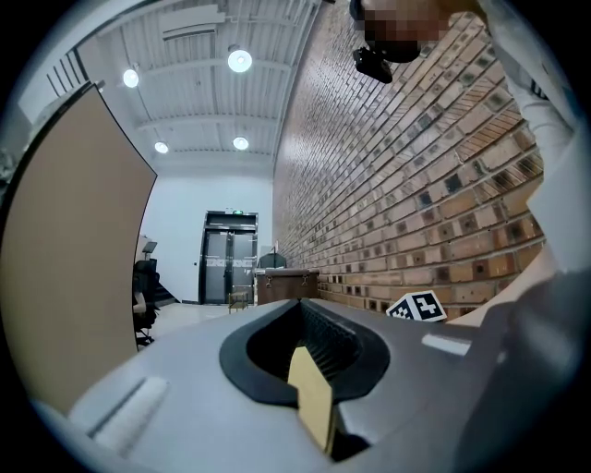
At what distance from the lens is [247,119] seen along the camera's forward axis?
340.5cm

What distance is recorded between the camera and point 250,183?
4601 millimetres

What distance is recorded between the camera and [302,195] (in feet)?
5.226

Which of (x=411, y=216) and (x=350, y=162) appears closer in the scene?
(x=411, y=216)

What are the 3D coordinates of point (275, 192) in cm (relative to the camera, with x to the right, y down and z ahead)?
(-58.9, -123.9, 399.9)

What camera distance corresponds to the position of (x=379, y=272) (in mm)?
531

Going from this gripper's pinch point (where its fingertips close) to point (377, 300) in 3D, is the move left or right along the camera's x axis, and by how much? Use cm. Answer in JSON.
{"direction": "right", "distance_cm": 34.8}

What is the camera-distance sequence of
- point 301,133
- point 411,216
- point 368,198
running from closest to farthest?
point 411,216 → point 368,198 → point 301,133

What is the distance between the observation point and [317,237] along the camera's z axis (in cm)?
117.4

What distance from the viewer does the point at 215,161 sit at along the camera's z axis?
4384 millimetres

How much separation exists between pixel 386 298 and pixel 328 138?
1158 millimetres

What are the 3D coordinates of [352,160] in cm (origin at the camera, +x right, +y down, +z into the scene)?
(32.7, -42.9, 71.7)

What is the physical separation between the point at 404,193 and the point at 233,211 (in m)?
4.505

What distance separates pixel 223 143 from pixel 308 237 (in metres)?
5.134

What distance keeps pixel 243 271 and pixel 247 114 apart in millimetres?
4818

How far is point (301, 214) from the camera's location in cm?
159.0

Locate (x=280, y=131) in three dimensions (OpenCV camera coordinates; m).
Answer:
(-0.481, -3.235, 3.786)

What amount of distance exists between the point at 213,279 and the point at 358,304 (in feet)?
13.752

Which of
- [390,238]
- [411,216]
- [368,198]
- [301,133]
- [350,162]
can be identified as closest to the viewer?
[411,216]

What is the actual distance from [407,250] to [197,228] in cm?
477.5

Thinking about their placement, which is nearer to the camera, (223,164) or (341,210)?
(341,210)

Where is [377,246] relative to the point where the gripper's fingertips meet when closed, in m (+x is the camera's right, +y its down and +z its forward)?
(0.349, -0.002, 0.449)

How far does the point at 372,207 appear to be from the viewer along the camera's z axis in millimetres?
590

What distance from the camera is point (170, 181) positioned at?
12.189 feet

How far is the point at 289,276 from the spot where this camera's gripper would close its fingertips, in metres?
0.745

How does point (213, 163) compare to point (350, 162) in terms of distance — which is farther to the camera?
point (213, 163)

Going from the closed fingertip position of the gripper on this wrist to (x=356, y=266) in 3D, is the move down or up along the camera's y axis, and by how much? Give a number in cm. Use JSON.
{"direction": "down", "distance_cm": 11.4}
